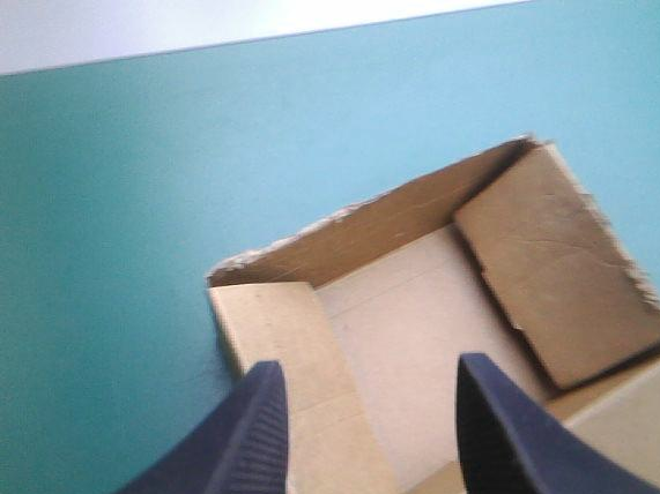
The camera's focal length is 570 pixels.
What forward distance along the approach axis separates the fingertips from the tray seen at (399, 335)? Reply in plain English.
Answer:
Approx. 33.0 centimeters.
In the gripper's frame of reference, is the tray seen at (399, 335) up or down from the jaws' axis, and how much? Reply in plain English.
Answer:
Move the gripper 17.1 centimeters down.
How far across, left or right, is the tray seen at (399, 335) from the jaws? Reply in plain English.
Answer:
It comes to 3.0 centimeters to the right.
